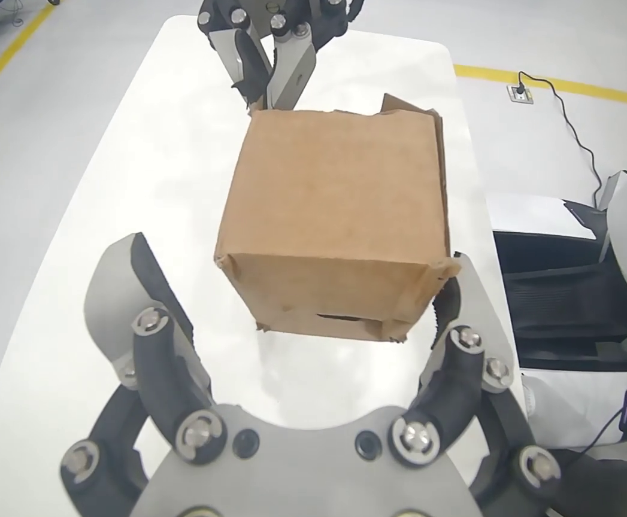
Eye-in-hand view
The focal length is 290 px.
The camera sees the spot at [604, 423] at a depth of 53 cm.
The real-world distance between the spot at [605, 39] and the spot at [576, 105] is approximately 86 cm.
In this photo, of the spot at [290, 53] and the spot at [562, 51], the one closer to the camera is the spot at [290, 53].
